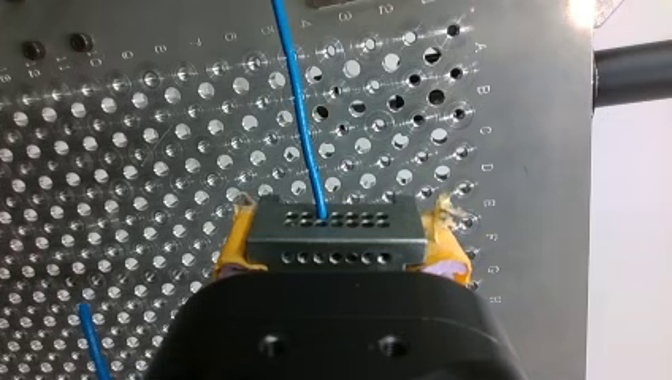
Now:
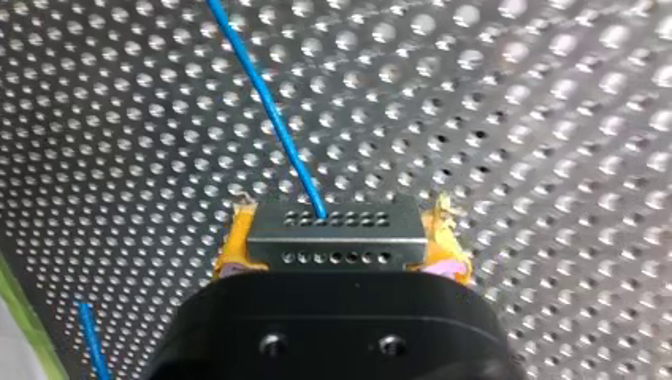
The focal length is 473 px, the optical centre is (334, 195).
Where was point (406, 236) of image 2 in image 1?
moved
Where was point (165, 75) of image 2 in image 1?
out of view
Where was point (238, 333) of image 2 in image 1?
on the gripper
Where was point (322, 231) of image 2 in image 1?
moved
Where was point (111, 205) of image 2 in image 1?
out of view
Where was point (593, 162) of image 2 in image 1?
out of view
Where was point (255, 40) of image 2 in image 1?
out of view
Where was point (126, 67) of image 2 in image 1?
out of view
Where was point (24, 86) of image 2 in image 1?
out of view
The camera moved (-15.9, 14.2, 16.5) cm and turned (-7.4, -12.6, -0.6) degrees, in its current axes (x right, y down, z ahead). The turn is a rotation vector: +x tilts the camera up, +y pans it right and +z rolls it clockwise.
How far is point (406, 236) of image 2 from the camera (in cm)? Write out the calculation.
Same point in image 1: it moved, so can't triangulate
Depth ≈ 10.9 cm
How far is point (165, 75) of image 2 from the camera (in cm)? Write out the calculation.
Same point in image 1: out of view, so can't triangulate
Depth ≈ 29.9 cm
